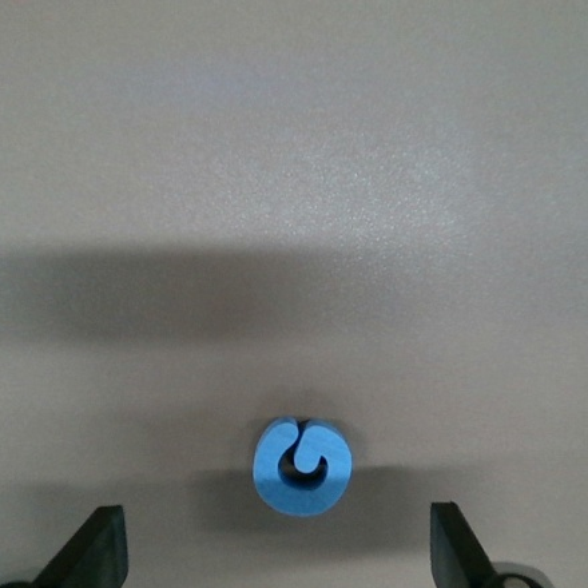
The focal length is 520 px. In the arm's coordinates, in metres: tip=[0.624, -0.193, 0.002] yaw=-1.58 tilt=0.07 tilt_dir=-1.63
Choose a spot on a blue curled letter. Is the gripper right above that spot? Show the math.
Blue curled letter: at (304, 465)
Going straight down, the gripper lands at: (278, 511)
Gap right in the picture ≈ 0.008 m
Gap up in the picture ≈ 0.016 m
Picture right, in the arm's axes = (cos(yaw), sin(yaw)) = (cos(-1.58), sin(-1.58)) = (-0.009, -1.000)
Picture up, in the arm's axes = (-sin(yaw), cos(yaw)) = (1.000, -0.009)
Move = gap right × picture right + gap up × picture up = 0.008 × (-0.009, -1.000) + 0.016 × (1.000, -0.009) = (0.016, -0.008) m
Goal = tip + move = (0.624, -0.193) + (0.016, -0.008) = (0.640, -0.201) m
Length of the move = √(0.016² + (-0.008)²) = 0.018 m
Lined up (within 0.02 m)? 0.018 < 0.02, so yes
